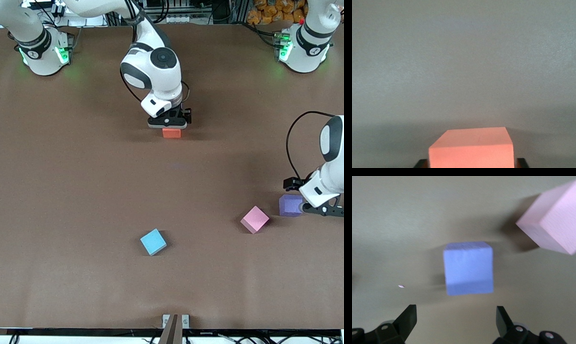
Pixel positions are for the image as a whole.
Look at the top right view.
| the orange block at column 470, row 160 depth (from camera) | 113 mm |
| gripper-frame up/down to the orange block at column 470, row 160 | Up 25 mm |
